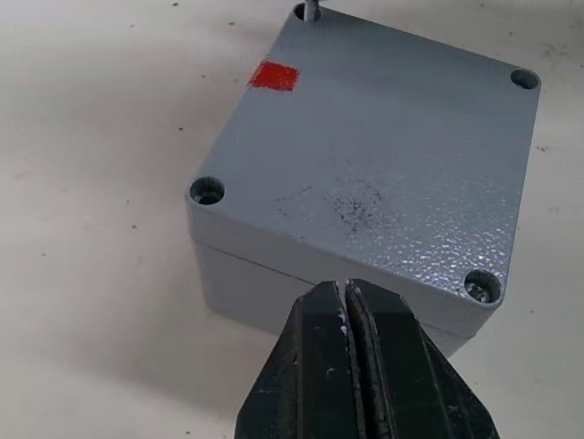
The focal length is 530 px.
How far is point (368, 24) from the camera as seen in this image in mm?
151

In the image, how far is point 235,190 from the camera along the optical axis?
115mm

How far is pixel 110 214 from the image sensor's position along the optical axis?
0.170 m

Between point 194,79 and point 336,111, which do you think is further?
point 194,79

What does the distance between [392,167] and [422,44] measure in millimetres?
46

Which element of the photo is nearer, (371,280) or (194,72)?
(371,280)

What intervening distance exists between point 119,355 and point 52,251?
0.041 meters

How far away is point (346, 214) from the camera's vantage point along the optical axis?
0.375ft

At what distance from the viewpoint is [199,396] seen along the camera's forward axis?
0.463 ft

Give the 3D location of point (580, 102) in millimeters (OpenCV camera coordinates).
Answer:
(121, -49, 221)

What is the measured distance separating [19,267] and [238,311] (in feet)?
0.225

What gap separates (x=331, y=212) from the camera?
11.4cm

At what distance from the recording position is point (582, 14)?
0.257 meters

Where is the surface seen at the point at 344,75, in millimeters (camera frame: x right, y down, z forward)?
(14, -37, 138)

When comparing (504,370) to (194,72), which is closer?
(504,370)

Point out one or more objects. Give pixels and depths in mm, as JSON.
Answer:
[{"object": "box", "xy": [264, 287], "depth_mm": 132}]

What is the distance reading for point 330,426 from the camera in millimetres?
59
